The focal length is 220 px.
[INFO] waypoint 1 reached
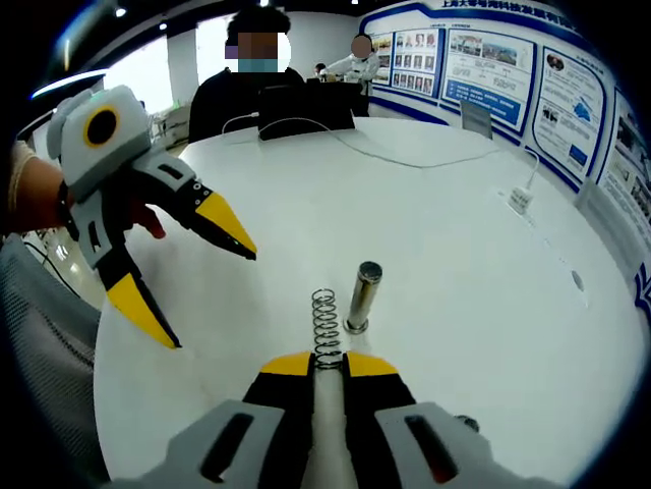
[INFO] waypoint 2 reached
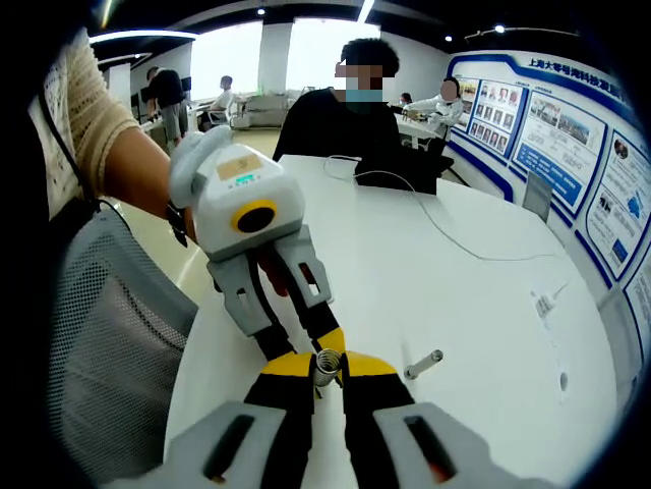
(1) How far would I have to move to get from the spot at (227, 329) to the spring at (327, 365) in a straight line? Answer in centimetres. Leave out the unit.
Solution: 14.8
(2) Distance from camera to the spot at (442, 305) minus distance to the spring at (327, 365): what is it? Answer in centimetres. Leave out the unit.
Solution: 15.0
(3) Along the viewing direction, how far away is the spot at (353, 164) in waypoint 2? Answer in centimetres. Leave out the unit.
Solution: 60.3
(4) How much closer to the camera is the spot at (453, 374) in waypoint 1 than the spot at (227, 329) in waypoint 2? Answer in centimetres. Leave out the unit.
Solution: 10.2
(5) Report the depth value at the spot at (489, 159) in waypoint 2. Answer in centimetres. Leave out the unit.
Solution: 216.5
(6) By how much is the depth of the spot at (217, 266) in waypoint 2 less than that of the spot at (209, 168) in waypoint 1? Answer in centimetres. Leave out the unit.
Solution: 17.5
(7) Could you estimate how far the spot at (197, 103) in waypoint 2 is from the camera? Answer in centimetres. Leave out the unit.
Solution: 286.0
